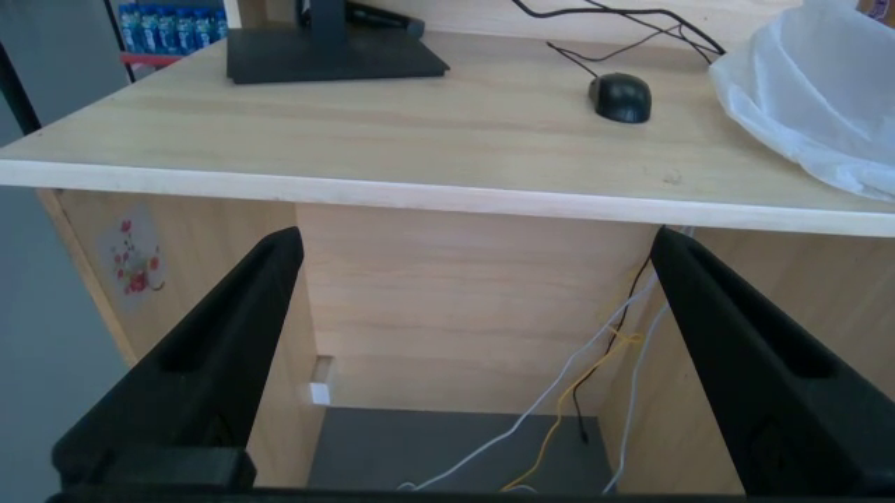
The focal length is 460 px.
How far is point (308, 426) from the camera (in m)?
1.09
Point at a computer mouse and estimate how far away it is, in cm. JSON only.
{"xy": [620, 95], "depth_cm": 43.5}
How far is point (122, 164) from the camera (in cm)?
29.7
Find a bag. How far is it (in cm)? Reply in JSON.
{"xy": [803, 83], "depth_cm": 36.3}
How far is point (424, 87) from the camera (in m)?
0.48
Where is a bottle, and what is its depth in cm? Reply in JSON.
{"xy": [154, 34], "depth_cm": 160.0}
